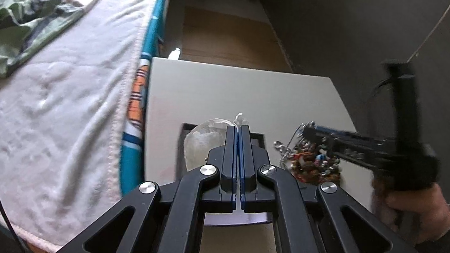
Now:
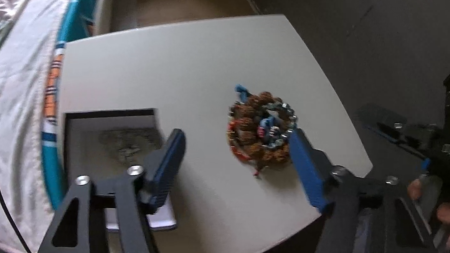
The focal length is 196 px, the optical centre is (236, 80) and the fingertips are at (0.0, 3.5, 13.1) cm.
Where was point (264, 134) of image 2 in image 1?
[319, 165]
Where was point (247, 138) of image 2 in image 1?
[307, 166]
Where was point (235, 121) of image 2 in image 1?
[299, 153]
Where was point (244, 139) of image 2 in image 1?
[305, 167]
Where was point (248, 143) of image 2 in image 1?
[307, 170]
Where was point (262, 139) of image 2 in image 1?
[318, 168]
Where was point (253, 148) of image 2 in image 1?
[311, 174]
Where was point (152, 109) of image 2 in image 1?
[262, 134]
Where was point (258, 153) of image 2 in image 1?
[315, 178]
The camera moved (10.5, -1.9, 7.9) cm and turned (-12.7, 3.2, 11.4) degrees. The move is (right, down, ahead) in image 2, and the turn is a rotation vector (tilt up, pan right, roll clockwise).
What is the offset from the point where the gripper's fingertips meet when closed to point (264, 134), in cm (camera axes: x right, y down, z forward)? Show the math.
Match in image 1: (319, 165)
Lens distortion: too large to triangulate
Depth by eye ≈ 23.4 cm
Right of the camera ≈ 3.6 cm
Down from the camera ≈ 6.6 cm
Offset = (right, down, depth) − fingertips = (3.6, 6.6, 23.4) − (0.0, 3.5, 13.1) = (3.6, 3.1, 10.3) cm
If I closed now, would that point be between the fingertips? no
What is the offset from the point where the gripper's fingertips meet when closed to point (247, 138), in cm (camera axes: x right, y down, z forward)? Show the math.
Match in image 1: (307, 166)
Lens distortion: too large to triangulate
Depth by eye ≈ 21.9 cm
Right of the camera = (x − centre x) × depth / focal length = (247 − 236) × 21.9 / 196 = 1.2 cm
Down from the camera = (y − centre y) × depth / focal length = (138 − 80) × 21.9 / 196 = 6.5 cm
Offset = (right, down, depth) − fingertips = (1.2, 6.5, 21.9) − (0.0, 3.5, 13.1) = (1.2, 3.0, 8.8) cm
If I closed now, would that point be between the fingertips? no
